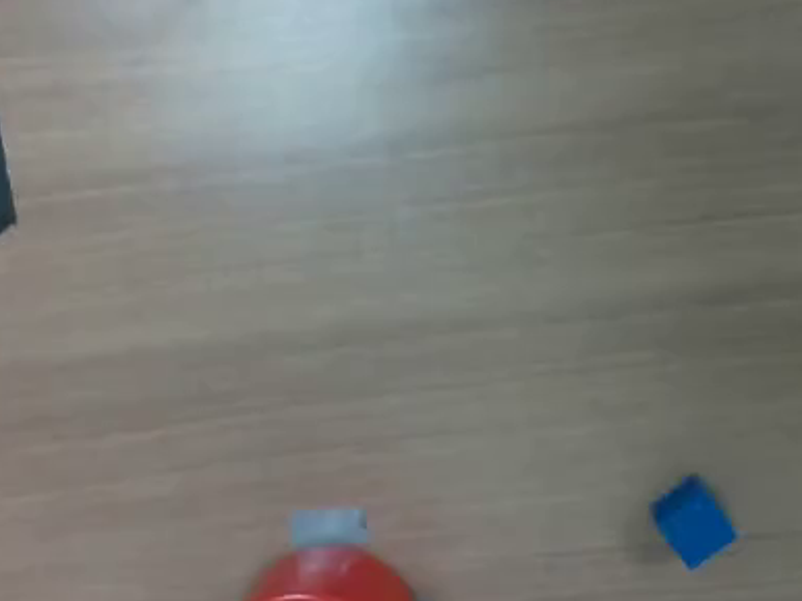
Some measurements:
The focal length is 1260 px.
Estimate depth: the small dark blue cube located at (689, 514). approx. 53.7 centimeters
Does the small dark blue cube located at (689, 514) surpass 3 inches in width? nope
